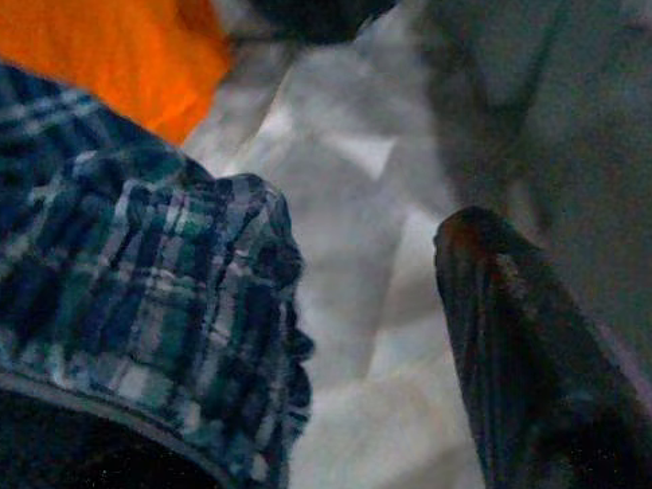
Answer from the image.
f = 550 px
As for the point at (x=338, y=203) and the point at (x=530, y=341), the farther away is the point at (x=338, y=203).
distance from the point at (x=338, y=203) to the point at (x=530, y=341) is roughly eighty-four centimetres
In this image, the depth of the point at (x=326, y=136) is roughly ninety-eight centimetres.
The estimated depth of the point at (x=495, y=81) from the camera is ninety-six centimetres.
From where the picture was taken, the point at (x=370, y=383) is about seventy-six centimetres away.
Relative to the camera, the point at (x=377, y=460) sits at a depth of seventy-one centimetres.
